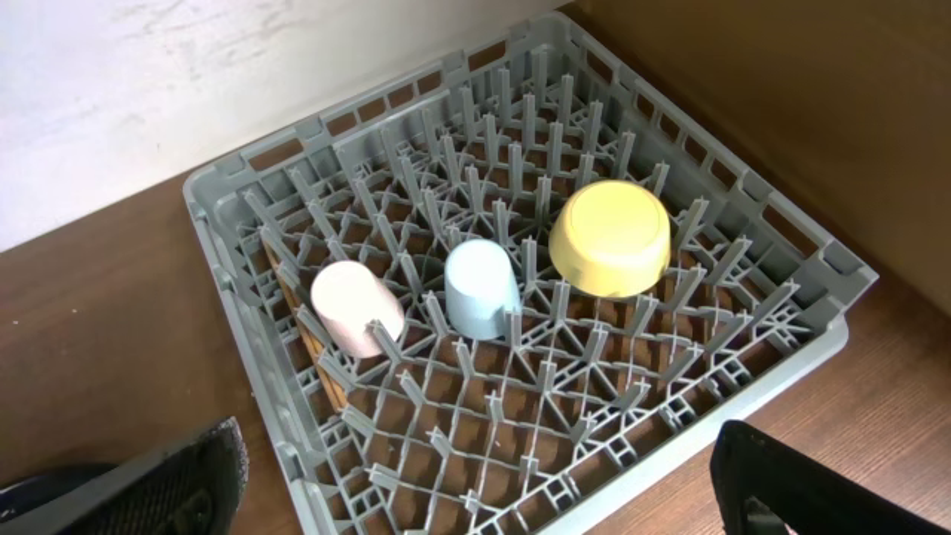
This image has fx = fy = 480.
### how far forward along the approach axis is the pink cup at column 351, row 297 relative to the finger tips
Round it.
About 0.29 m.

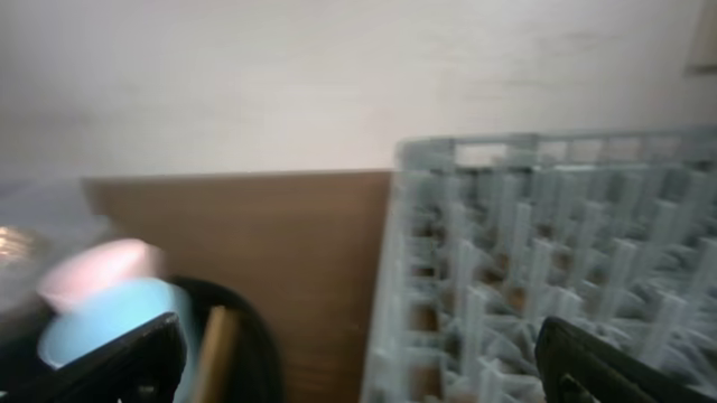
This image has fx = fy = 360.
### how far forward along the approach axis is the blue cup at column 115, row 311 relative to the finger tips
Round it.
About 0.13 m.

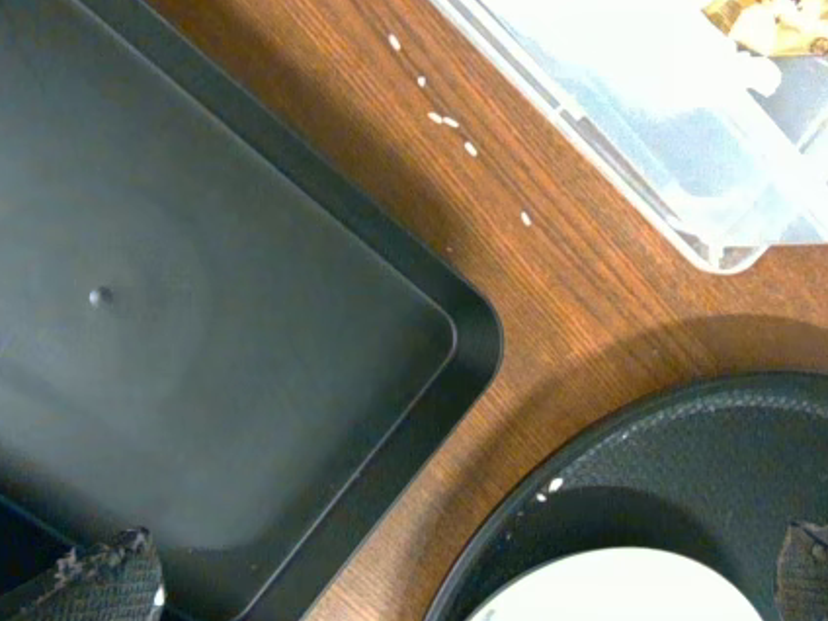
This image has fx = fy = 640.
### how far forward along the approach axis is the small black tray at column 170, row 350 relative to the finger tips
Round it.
About 0.15 m.

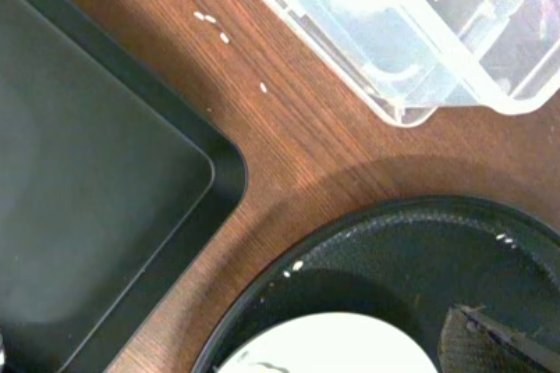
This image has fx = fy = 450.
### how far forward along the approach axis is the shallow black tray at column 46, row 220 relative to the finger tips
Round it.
About 0.15 m.

